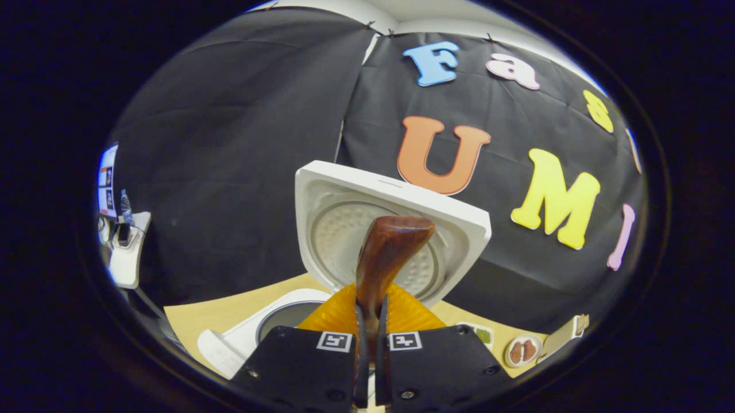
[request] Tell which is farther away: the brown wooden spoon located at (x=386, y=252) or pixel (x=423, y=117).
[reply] Pixel (x=423, y=117).
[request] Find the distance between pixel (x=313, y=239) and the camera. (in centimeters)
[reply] Approx. 21.2 centimeters.
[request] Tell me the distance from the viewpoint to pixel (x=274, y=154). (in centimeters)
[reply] Approx. 60.5 centimeters.
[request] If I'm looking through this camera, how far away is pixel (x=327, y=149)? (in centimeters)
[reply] Approx. 64.5 centimeters.
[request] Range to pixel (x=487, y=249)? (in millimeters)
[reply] Approx. 523 millimeters.
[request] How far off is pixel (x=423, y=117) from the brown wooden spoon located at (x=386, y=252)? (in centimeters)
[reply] Approx. 65.8 centimeters.
